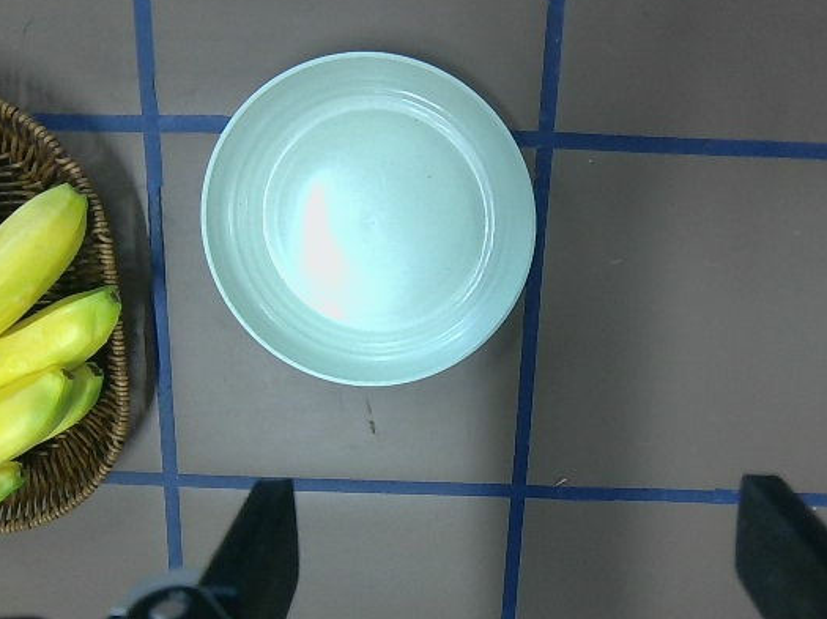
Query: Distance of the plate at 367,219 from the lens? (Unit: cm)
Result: about 45.2 centimeters
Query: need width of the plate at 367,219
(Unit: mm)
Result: about 196 millimeters
